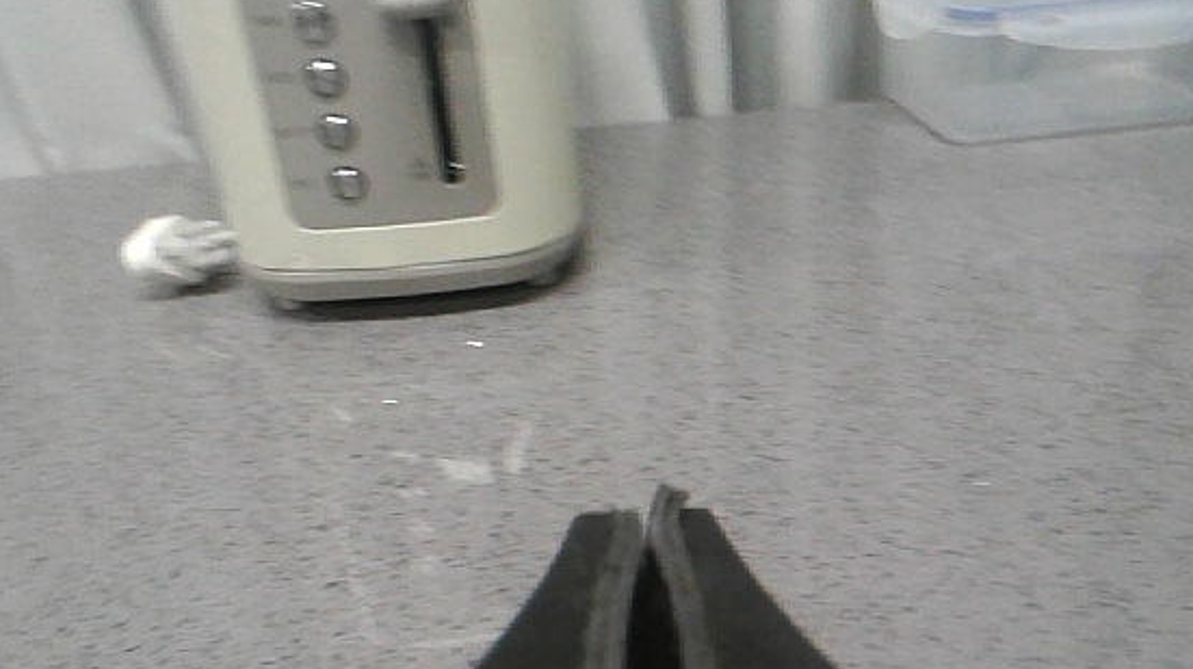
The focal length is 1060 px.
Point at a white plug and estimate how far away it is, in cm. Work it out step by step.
Pixel: (174, 252)
Endpoints: (177, 215), (177, 286)
Span in pixels = 286 − 215 = 71 px
Real span ≈ 3.2 cm
Distance from the camera = focal length × real span / span in pixels = 1060 × 3.2 / 71 = 47.8 cm
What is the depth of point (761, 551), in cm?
30.8
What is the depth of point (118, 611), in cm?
30.1
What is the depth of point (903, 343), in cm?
41.0
